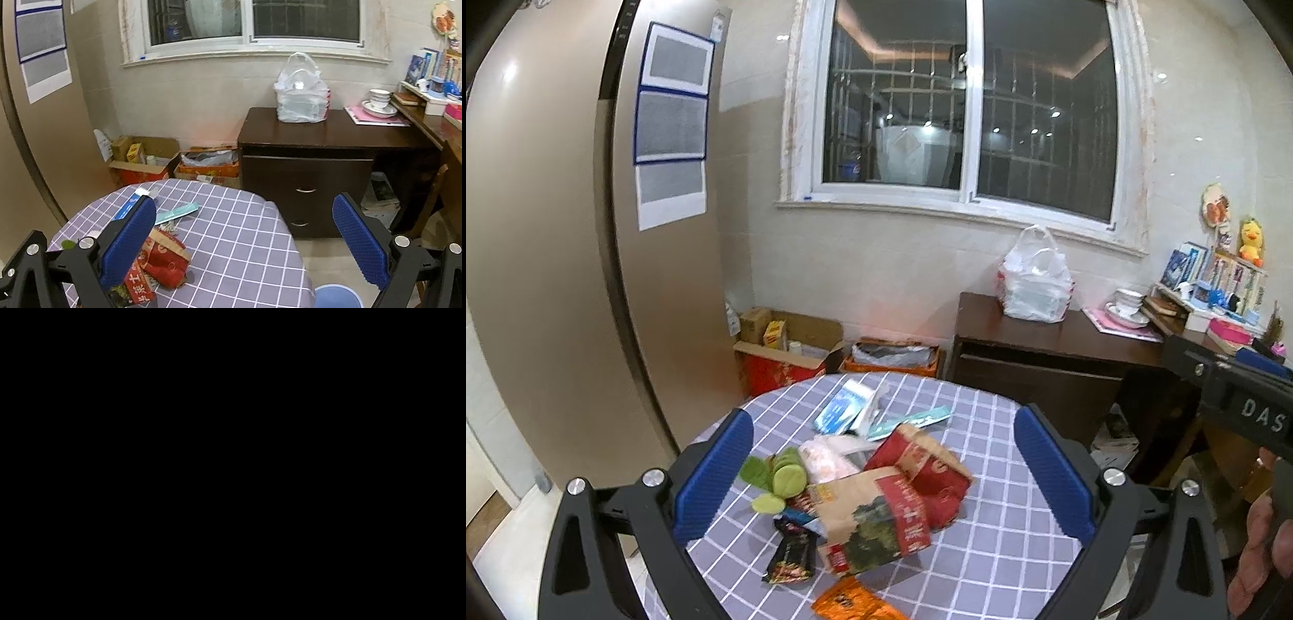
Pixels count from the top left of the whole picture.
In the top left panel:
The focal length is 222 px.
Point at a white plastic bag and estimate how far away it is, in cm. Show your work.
Position in the image: (303, 92)
Endpoints: (273, 87), (328, 87)
Apparent size = 328 - 273 = 55 px
True size ≈ 25.0 cm
Depth = focal length * true size / apparent size = 222 * 25.0 / 55 = 100.9 cm
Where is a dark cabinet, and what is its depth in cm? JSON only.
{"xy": [315, 164], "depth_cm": 83.3}
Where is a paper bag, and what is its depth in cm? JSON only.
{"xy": [163, 262], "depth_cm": 30.0}
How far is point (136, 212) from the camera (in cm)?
8.7
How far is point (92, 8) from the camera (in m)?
1.07
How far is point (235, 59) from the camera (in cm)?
113.3
